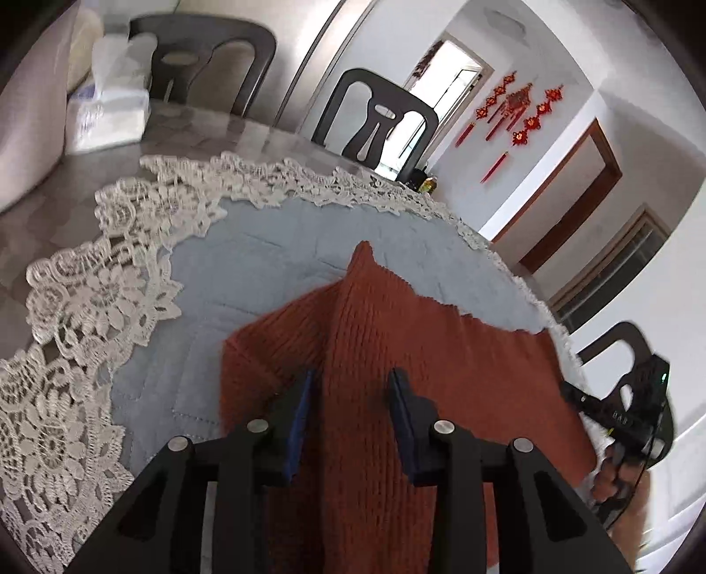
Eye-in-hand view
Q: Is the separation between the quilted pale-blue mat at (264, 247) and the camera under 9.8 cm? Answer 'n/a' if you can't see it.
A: No
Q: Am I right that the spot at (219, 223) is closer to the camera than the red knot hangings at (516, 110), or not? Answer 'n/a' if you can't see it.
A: Yes
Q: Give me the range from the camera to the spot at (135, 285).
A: 10.9 cm
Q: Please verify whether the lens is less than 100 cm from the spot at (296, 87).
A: Yes
